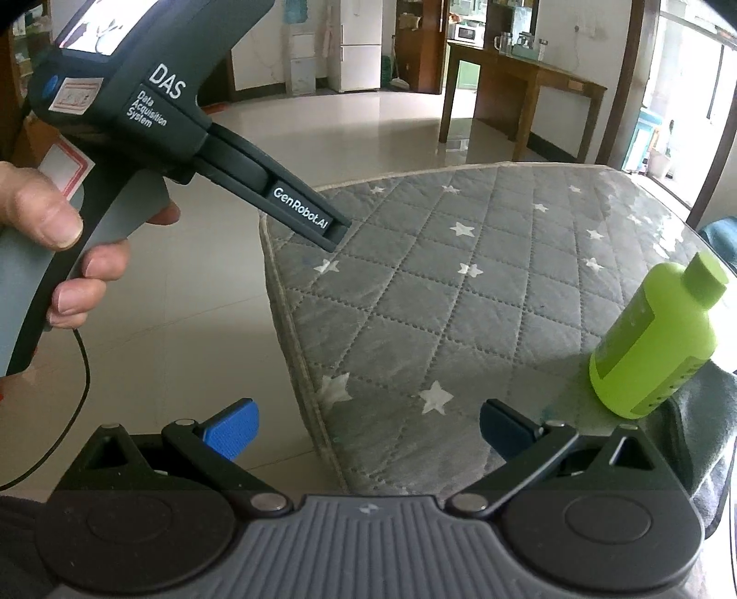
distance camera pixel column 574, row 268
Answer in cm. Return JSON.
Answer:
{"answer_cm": 29.5}
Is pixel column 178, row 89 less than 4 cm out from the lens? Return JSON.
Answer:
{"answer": false}
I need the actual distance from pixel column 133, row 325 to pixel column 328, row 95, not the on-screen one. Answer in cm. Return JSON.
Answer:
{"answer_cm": 340.1}
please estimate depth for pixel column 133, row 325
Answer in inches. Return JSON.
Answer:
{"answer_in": 42.4}
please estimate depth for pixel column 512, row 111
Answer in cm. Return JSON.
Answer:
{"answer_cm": 240.1}
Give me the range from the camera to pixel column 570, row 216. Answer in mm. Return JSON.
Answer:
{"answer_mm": 364}
